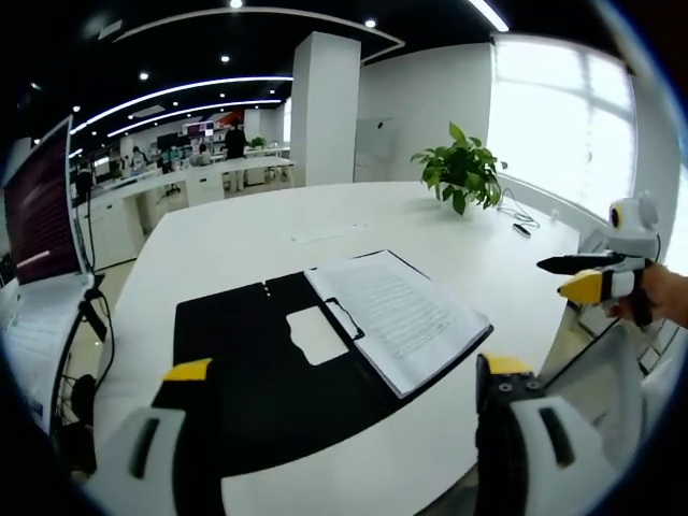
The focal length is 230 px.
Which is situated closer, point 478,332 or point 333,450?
point 333,450

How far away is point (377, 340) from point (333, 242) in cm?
32.9

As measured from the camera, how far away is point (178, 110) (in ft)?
12.563

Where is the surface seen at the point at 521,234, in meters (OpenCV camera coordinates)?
(0.757, -0.100, 0.760)

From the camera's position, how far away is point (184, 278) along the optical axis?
1.340 ft

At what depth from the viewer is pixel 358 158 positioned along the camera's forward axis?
366.5 cm

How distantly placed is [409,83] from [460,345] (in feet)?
11.341

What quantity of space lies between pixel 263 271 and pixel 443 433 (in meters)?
0.428

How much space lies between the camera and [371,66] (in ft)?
9.442

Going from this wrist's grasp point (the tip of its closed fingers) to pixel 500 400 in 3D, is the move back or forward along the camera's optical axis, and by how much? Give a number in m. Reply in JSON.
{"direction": "back", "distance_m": 0.066}

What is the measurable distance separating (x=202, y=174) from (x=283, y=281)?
2085mm

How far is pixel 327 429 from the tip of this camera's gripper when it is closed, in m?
0.152

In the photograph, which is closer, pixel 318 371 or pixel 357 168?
pixel 318 371

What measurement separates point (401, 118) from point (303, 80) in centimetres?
145.2

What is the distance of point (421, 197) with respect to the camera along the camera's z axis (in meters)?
1.091

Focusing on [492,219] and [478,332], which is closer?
[478,332]

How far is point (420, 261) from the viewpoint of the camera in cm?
51.7

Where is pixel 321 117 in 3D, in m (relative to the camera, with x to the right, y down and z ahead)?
(-0.306, -1.753, 2.431)

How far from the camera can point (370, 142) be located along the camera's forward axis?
321.7cm

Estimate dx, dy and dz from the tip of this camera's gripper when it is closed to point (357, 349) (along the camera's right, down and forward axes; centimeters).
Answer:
(1.2, 6.8, 17.9)

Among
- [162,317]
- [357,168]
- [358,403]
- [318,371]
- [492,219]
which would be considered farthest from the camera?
[357,168]

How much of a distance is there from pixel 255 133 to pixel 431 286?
7.130m

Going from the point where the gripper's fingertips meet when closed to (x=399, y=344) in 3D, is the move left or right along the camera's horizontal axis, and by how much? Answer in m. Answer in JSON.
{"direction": "right", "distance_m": 0.070}

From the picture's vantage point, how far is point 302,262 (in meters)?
0.491

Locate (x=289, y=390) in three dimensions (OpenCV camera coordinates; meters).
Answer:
(-0.069, 0.161, 0.235)

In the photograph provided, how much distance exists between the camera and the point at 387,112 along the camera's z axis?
2875 mm

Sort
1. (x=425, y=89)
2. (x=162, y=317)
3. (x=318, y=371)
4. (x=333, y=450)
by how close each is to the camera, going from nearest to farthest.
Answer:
1. (x=333, y=450)
2. (x=318, y=371)
3. (x=162, y=317)
4. (x=425, y=89)
